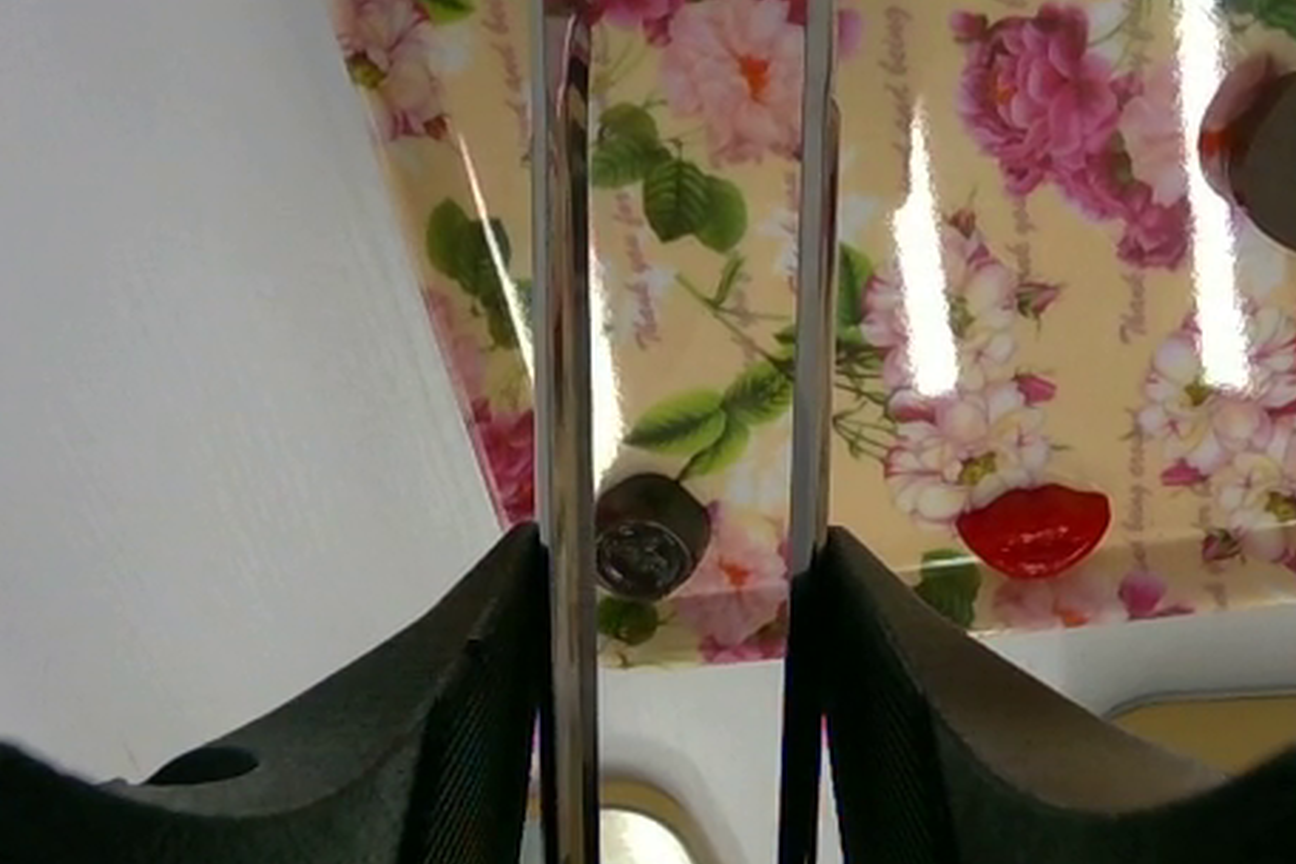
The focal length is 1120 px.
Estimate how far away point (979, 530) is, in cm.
25.3
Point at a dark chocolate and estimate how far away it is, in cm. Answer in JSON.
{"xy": [1286, 143], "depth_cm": 20.1}
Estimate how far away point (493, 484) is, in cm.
25.0
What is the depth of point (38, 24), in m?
0.226
